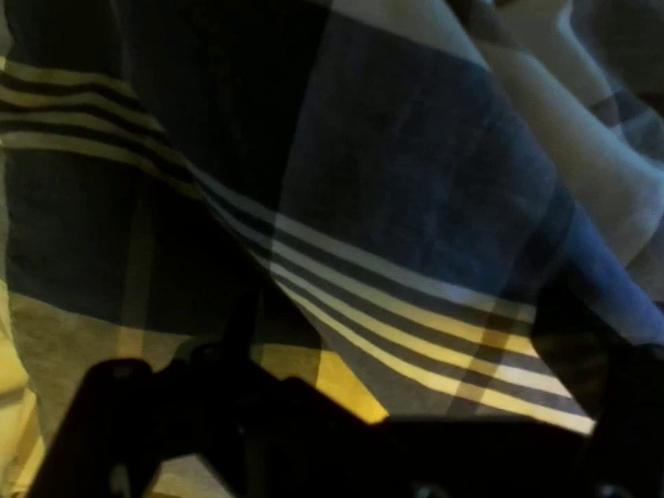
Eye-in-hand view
does the camera sit more than 4 cm from the spot at pixel <433, 420>
(1) No
(2) Yes
2

does the camera sit more than 50 cm from the spot at pixel <6, 396>
(1) No
(2) Yes
1

does the camera sit more than 8 cm from the spot at pixel <28, 265>
(1) No
(2) Yes
2

